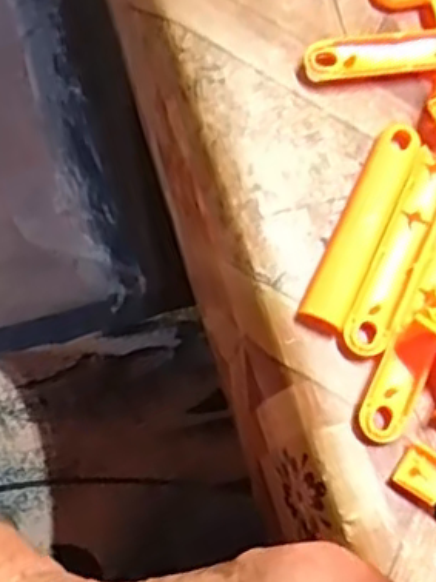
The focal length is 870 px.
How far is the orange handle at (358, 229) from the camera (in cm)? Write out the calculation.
Opposite edges: (406, 125), (318, 323)
Physical span ≈ 6.8 cm
Apparent span = √((406 - 318)² + (323 - 125)²) = 217 px
Depth = focal length · physical span / apparent span = 870 · 6.8 / 217 = 27.3 cm
